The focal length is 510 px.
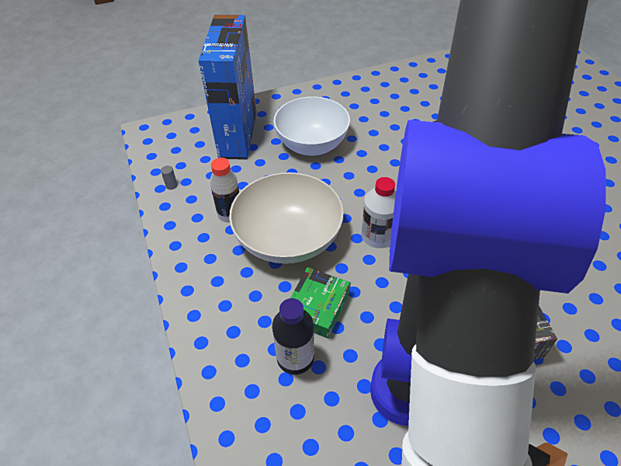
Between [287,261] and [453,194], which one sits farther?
[287,261]

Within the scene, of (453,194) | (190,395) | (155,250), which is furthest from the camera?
(155,250)

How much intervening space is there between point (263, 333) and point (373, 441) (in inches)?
8.56

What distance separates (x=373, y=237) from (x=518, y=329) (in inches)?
24.54

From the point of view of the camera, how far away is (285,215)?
901mm

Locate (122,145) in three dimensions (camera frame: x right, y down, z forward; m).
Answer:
(-0.751, -0.349, 2.035)

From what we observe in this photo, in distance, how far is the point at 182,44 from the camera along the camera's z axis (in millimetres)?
2523

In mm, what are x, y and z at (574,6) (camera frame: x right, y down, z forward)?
(107, -91, 206)

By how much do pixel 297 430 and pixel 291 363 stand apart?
8.6 centimetres

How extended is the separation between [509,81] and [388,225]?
613mm

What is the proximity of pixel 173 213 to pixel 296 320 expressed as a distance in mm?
394

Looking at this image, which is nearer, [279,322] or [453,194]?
[453,194]

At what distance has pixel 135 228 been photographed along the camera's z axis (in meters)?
1.75

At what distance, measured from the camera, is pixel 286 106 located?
1.02m

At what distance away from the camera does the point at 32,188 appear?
1886 millimetres

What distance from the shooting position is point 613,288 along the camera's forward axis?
2.619ft

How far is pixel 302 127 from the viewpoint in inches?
41.37

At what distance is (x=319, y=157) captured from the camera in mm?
1006

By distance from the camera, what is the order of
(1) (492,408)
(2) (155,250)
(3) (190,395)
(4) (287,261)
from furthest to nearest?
(2) (155,250) > (4) (287,261) > (3) (190,395) > (1) (492,408)

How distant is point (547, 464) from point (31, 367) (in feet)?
4.86

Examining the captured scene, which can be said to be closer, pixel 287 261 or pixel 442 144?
pixel 442 144

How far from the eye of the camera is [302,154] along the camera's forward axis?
98.5 centimetres

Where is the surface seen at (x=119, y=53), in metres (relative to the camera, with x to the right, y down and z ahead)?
(-0.931, -0.874, 2.481)
